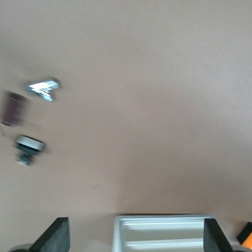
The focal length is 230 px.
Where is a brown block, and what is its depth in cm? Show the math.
Position in the image: (13, 108)
Opposite edges: (7, 125), (17, 94)
Size in pixels = √((17 − 7)² + (125 − 94)²) = 33 px
Actual size ≈ 6.5 cm
Distance from the camera = focal length × actual size / size in pixels = 230 × 6.5 / 33 = 45.3 cm
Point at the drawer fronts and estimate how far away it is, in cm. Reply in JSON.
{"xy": [164, 248], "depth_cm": 56.7}
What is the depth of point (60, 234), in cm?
13.6
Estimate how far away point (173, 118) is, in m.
0.522
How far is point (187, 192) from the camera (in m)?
0.627
